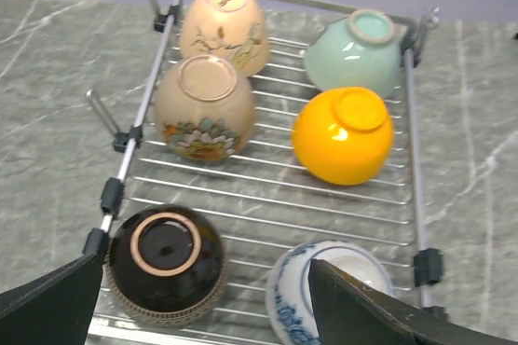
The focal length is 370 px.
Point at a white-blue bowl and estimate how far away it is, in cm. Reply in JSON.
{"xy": [289, 308], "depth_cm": 30.0}
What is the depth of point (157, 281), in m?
0.278
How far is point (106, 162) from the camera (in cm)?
42.9
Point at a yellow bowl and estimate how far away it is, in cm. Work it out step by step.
Pixel: (343, 131)
Endpoints: (321, 178), (366, 89)
Size in pixels = √((366 - 321)² + (178 - 89)²) = 100 px
Physical size ≈ 9.9 cm
Depth = focal length × physical size / size in pixels = 370 × 9.9 / 100 = 36.6 cm
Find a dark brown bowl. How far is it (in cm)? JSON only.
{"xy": [167, 259], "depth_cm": 28.0}
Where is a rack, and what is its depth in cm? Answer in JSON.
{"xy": [266, 205], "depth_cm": 42.4}
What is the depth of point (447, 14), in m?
0.580
